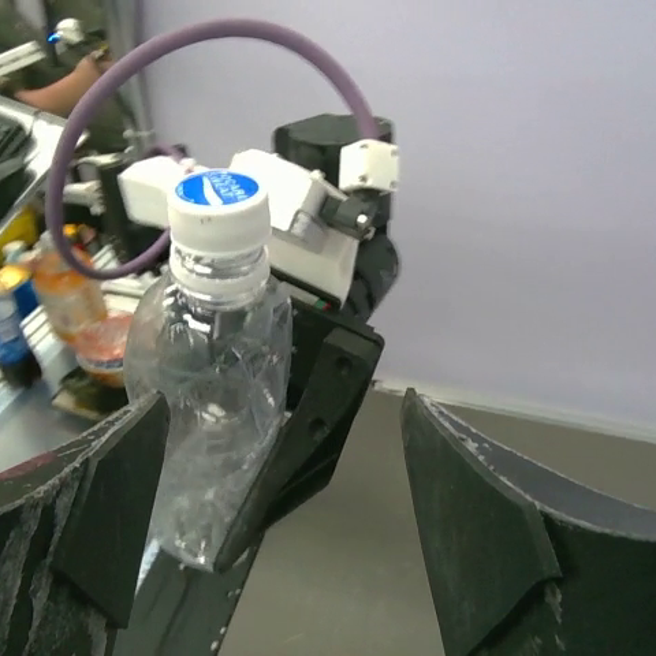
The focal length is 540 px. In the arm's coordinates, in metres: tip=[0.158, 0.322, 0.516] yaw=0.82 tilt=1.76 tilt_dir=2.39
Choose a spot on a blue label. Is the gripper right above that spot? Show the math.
Blue label: pixel (219, 202)
Where the gripper would land: below the image
Gap right in the image ≈ -0.018 m
Gap up in the image ≈ 0.039 m
Image right, in the arm's axes = (cos(yaw), sin(yaw)) = (cos(0.82), sin(0.82)) = (0.682, 0.731)
Image up, in the arm's axes = (-sin(yaw), cos(yaw)) = (-0.731, 0.682)
Move = gap right · image right + gap up · image up = -0.018 · (0.682, 0.731) + 0.039 · (-0.731, 0.682) = (-0.041, 0.013) m
Target = tip + move = (0.158, 0.322) + (-0.041, 0.013) = (0.117, 0.335) m
Length of the move = √((-0.041)² + 0.013²) = 0.043 m
Lined up (within 0.02 m)? 0.043 ≥ 0.02, so no
